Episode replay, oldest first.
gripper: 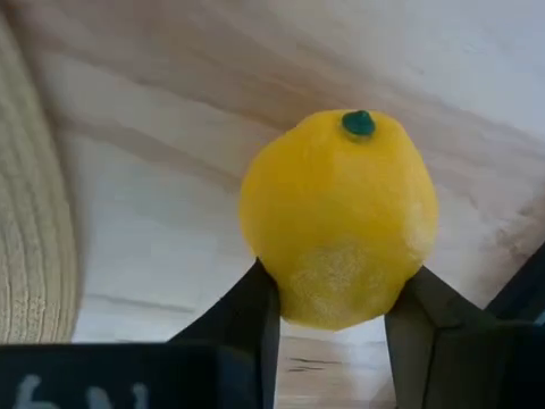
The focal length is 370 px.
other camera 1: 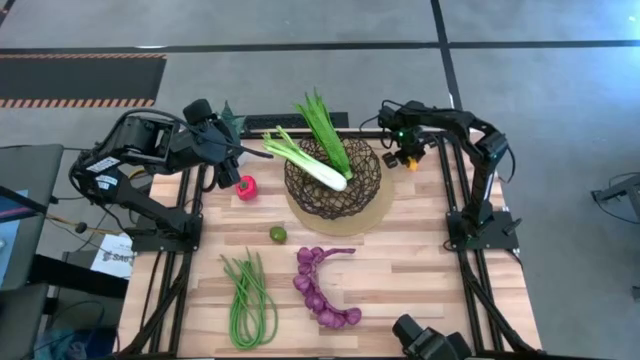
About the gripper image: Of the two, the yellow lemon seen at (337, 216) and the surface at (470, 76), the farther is the surface at (470, 76).
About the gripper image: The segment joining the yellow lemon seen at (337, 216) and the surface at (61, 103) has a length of 8.0cm.
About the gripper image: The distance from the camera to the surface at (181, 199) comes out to 12.1cm.
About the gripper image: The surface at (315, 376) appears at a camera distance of 18.4cm.
